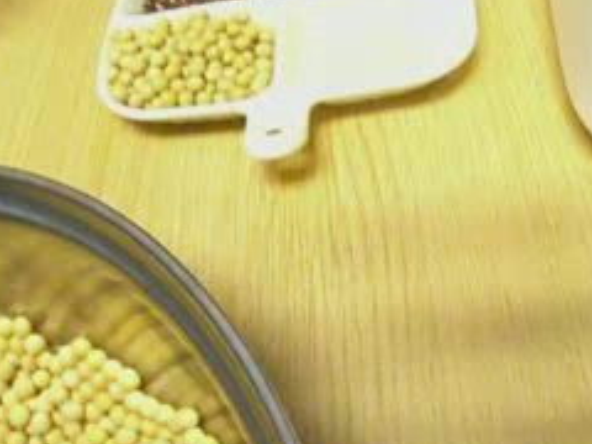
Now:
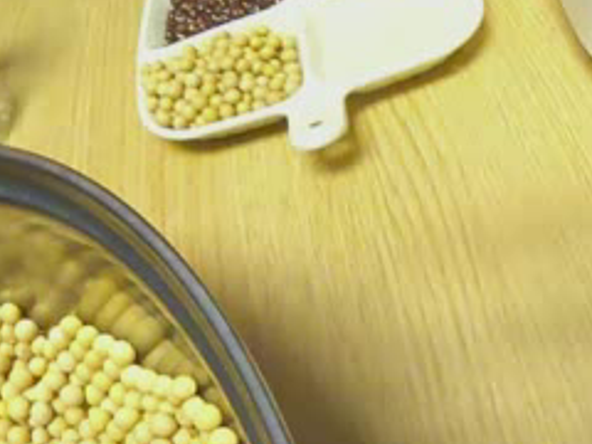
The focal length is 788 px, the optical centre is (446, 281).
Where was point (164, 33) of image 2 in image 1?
[142, 0]
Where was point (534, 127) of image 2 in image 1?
[500, 175]
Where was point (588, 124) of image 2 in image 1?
[557, 183]
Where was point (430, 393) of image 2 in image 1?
[333, 442]
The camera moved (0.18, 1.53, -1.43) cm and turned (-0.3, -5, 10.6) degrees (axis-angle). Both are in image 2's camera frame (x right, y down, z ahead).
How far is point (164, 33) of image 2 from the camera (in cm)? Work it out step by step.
Same point in image 1: (142, 0)
Lens distortion: too large to triangulate
Depth ~ 34.9 cm
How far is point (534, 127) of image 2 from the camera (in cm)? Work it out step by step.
Same point in image 1: (500, 175)
Lens distortion: too large to triangulate
Depth ~ 27.3 cm
